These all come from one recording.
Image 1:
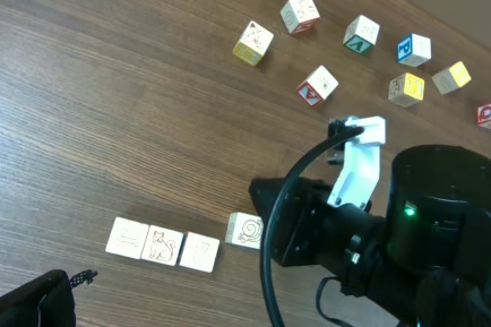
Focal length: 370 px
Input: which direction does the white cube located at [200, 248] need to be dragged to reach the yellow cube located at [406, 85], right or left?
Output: right
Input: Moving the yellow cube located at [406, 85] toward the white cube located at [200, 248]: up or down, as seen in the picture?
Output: down
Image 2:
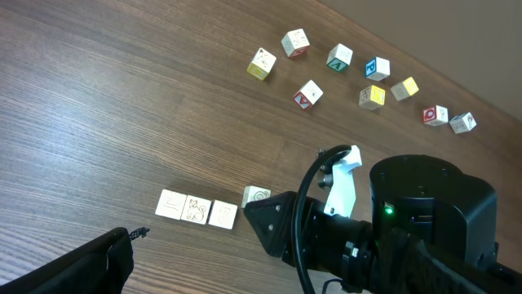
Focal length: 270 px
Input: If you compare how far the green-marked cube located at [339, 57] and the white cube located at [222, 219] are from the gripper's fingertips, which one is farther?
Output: the green-marked cube
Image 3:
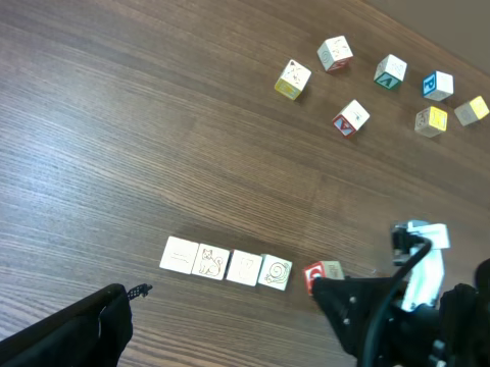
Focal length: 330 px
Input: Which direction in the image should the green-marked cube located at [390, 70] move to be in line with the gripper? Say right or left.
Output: left
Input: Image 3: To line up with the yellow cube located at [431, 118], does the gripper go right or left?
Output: right
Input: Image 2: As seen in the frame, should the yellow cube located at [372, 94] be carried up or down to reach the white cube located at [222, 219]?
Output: down
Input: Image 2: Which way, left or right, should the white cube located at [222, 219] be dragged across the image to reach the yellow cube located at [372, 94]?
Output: right
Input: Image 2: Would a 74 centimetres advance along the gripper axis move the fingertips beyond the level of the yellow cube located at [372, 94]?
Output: yes
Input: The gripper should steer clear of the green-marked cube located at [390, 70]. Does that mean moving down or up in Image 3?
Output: down
